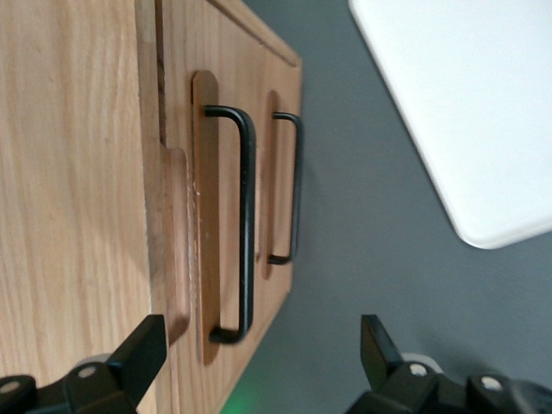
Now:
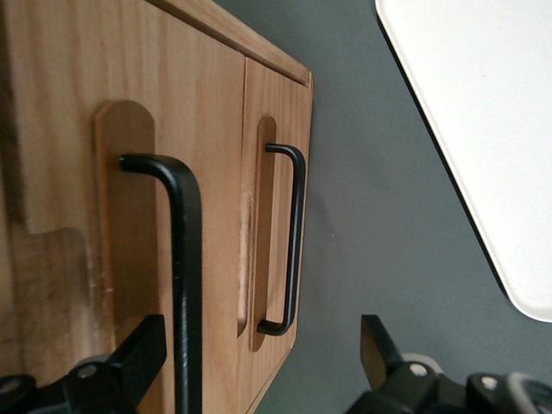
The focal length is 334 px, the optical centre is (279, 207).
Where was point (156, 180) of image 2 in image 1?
[220, 125]
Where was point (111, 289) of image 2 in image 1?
[199, 193]
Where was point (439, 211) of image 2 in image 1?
[404, 168]
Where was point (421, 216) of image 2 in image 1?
[390, 173]
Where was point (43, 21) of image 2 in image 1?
[174, 21]
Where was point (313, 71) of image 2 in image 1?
[302, 56]
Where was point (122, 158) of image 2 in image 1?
[206, 107]
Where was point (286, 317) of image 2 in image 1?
[292, 251]
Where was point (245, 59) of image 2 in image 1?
[261, 46]
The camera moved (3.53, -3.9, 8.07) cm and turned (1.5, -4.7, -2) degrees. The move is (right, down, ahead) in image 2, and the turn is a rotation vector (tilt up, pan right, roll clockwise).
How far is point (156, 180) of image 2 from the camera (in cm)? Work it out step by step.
In image 1: (220, 125)
Lens distortion: small
Without the rotation = (220, 125) rotated by (-1.5, 4.7, 2) degrees = (251, 134)
Disparity in x = 251 - 156 = 95 px
Pixels from centre = 251 - 279 = -28 px
Depth = (focal length × move right - pixels from centre × move ahead) / disparity = (334 × 3.53 - (-28) × 8.07) / 95 = (1179.02 - (-225.96)) / 95 = 1404.98 / 95 = 14.8 cm
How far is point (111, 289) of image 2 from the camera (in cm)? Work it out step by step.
In image 1: (199, 193)
Lens distortion: small
Without the rotation = (199, 193) rotated by (-1.5, 4.7, 2) degrees = (228, 200)
Disparity in x = 228 - 111 = 117 px
Pixels from centre = 228 - 279 = -51 px
Depth = (focal length × move right - pixels from centre × move ahead) / disparity = (334 × 3.53 - (-51) × 8.07) / 117 = (1179.02 - (-411.57)) / 117 = 1590.59 / 117 = 13.6 cm
